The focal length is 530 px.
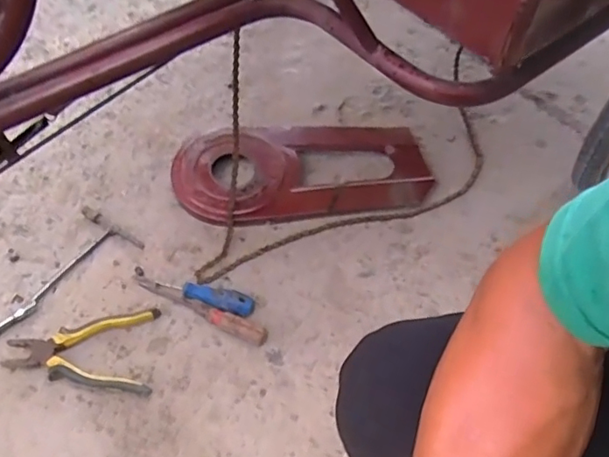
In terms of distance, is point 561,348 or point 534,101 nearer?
point 561,348

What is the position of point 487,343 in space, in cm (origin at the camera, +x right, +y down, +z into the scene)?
(10.0, 6.3, 28.8)

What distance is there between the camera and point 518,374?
0.912 ft

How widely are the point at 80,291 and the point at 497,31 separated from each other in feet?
2.056

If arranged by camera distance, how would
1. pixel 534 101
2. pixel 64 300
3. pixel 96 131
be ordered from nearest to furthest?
pixel 64 300 < pixel 96 131 < pixel 534 101

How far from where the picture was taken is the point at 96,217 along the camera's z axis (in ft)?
2.695

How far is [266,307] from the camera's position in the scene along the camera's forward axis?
2.447 feet

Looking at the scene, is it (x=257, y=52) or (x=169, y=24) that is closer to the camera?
(x=169, y=24)

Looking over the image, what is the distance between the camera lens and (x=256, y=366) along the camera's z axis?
0.695 metres

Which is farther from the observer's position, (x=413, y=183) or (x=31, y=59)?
(x=31, y=59)

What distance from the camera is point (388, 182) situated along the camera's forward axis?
2.874 feet

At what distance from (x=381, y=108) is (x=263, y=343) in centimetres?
53.6

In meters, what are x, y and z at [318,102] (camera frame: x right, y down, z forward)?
(0.028, -0.245, 1.030)

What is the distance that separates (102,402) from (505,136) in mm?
790

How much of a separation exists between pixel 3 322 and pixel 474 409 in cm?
65.4

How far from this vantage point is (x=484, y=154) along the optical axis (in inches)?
36.89

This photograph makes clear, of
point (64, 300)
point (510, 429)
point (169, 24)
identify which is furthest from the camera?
point (64, 300)

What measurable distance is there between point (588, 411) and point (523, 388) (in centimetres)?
3.8

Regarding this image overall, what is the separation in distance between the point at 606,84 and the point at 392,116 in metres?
0.456

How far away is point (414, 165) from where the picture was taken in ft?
2.951

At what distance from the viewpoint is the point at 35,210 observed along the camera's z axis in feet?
2.730

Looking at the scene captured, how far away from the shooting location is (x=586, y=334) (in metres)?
0.269

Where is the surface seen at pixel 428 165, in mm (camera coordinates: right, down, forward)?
(213, -109, 908)
